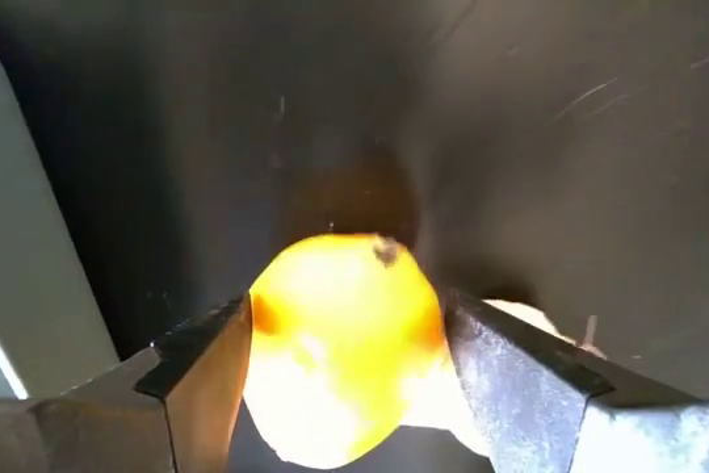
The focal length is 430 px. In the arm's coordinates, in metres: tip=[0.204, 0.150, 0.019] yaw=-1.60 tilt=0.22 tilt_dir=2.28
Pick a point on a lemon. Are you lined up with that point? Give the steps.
Lemon: at (345, 343)
Spot straight below the gripper: (354, 314)
Gap right in the picture ≈ 0.000 m
Gap up in the picture ≈ 0.004 m
Picture right, in the arm's axes = (cos(yaw), sin(yaw)) = (cos(-1.60), sin(-1.60)) = (-0.029, -1.000)
Picture up, in the arm's axes = (-sin(yaw), cos(yaw)) = (1.000, -0.029)
Move = gap right × picture right + gap up × picture up = 0.000 × (-0.029, -1.000) + 0.004 × (1.000, -0.029) = (0.004, 0.000) m
Target = tip + move = (0.204, 0.150) + (0.004, 0.000) = (0.208, 0.150) m
Length of the move = √(0.004² + 0.000²) = 0.004 m
Lined up (within 0.02 m)? 0.004 < 0.02, so yes
